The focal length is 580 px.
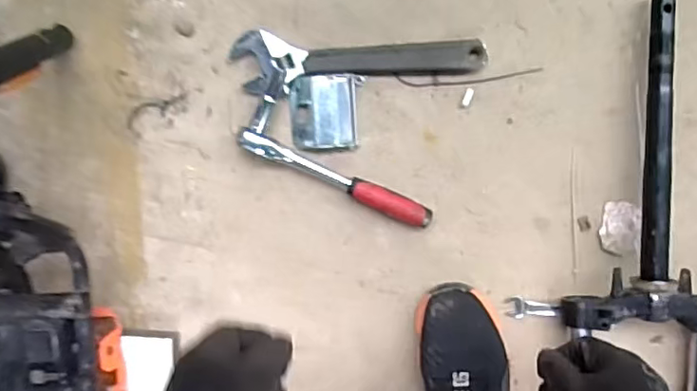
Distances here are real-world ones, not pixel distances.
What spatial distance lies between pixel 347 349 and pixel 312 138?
0.269 m

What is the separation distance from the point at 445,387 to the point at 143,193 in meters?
0.430

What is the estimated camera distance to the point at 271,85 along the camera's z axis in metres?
0.671

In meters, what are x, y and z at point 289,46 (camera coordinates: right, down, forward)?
(-0.069, -0.173, 0.666)

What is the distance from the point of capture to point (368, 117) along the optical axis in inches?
26.94

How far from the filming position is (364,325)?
2.367 ft

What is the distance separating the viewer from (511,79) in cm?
66.6

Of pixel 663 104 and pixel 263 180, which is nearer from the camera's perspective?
pixel 663 104

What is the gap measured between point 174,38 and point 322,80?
0.192 metres

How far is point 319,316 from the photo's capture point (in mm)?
722

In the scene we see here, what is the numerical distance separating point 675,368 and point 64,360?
0.703 metres

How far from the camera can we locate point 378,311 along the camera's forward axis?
71.6 cm

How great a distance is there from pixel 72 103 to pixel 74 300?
9.78 inches

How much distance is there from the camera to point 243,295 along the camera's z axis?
730 mm

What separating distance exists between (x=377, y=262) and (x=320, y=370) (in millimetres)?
158

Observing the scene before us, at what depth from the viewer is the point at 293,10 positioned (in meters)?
0.682

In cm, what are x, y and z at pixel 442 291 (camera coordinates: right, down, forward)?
(10.8, 11.0, 65.5)

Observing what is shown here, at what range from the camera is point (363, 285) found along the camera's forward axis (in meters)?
0.713

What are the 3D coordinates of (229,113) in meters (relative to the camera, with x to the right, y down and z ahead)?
(-0.145, -0.100, 0.700)

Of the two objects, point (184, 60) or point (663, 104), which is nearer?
point (663, 104)
